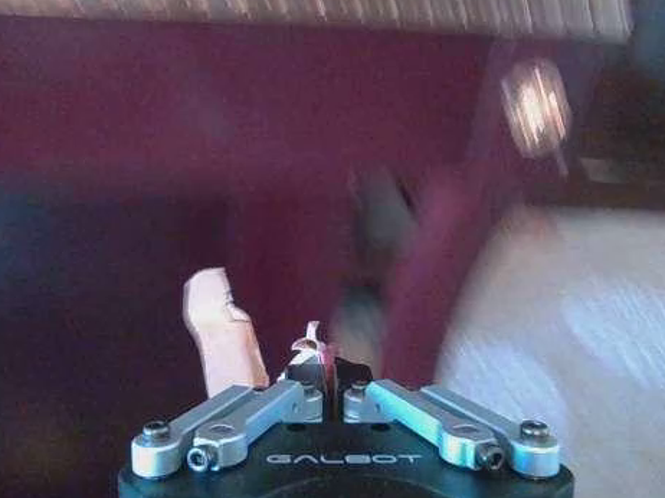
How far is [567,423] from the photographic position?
1128 millimetres

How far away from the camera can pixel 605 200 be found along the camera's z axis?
1.907 metres

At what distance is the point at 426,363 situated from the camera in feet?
1.867

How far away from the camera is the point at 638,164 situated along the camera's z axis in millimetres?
1859

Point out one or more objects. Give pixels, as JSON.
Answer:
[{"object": "tan scrap", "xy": [220, 321]}]
